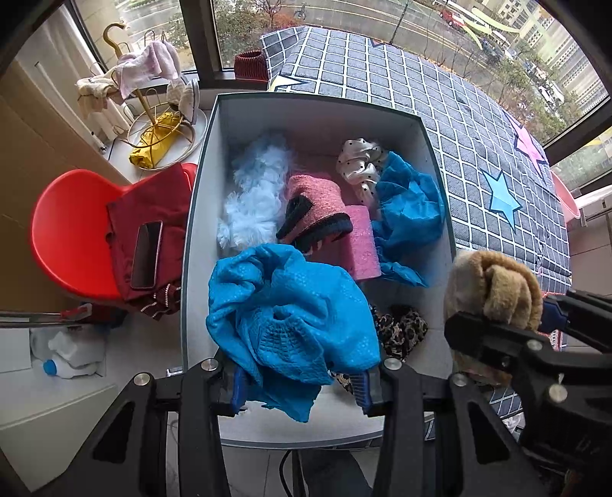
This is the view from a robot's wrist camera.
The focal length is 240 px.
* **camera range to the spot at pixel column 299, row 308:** 8.1 centimeters.
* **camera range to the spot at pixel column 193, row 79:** 60.2 centimeters.
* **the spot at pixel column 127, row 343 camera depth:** 67.9 centimeters.
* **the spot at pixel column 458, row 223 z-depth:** 27.4 centimeters.
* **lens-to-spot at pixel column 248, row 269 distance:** 8.5 centimeters.
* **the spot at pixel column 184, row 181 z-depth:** 49.3 centimeters.
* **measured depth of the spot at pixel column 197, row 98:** 66.3 centimeters.
